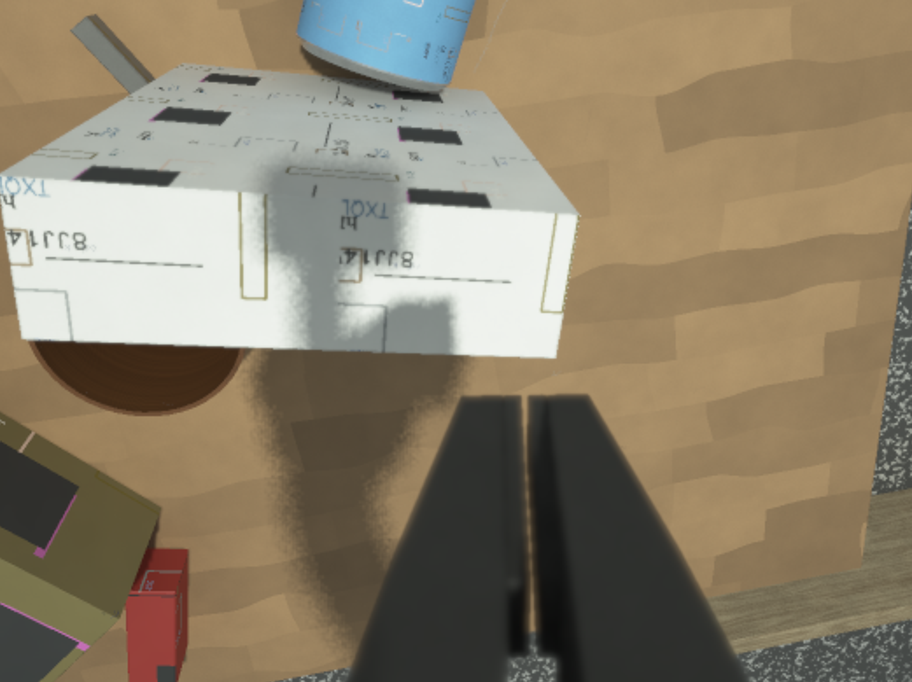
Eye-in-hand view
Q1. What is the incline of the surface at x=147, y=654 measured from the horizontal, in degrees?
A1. 0

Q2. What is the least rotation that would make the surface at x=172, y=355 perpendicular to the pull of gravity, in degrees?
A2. 88

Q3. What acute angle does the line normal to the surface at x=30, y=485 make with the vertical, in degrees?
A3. 90

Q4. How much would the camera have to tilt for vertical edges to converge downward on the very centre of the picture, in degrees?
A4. 28

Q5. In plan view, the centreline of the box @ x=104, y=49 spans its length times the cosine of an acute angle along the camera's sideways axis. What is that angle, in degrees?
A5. 53

